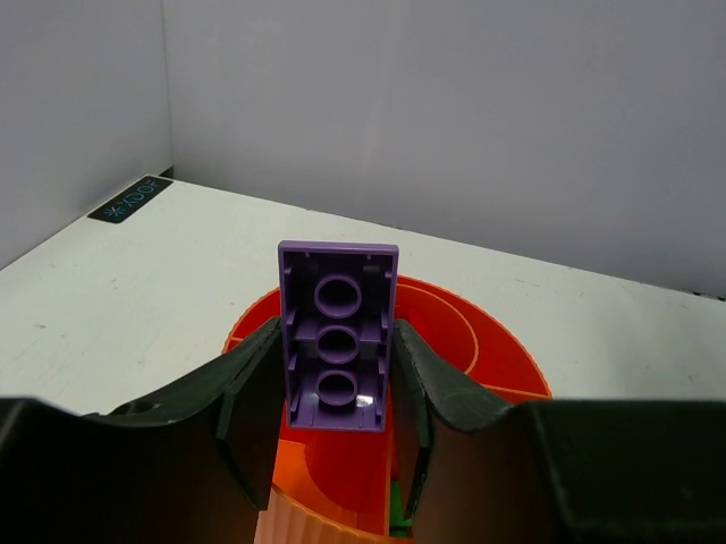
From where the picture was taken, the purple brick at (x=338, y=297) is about 128 mm away.
